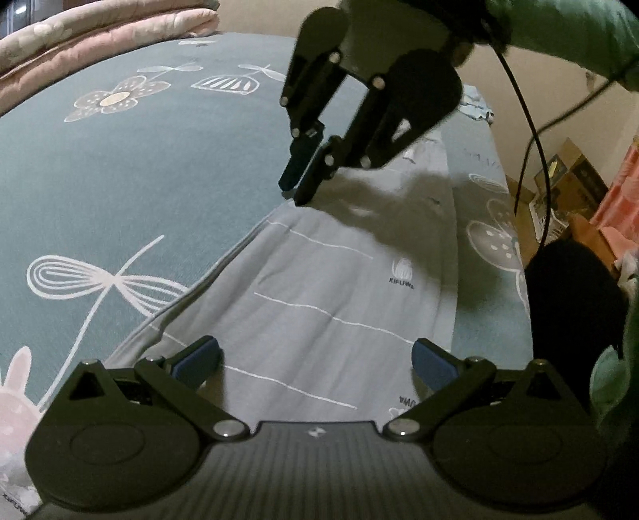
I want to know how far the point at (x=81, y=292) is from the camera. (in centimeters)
roughly 14.3 centimeters

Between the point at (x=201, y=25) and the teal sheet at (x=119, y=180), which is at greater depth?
the point at (x=201, y=25)

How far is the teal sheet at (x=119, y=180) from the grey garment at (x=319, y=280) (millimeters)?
roughly 194 millimeters

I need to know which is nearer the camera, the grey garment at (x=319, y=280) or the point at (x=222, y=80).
the grey garment at (x=319, y=280)

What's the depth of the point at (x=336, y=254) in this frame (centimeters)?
roughly 20.0 centimeters

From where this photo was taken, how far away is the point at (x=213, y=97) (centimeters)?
roughly 34.0 centimeters

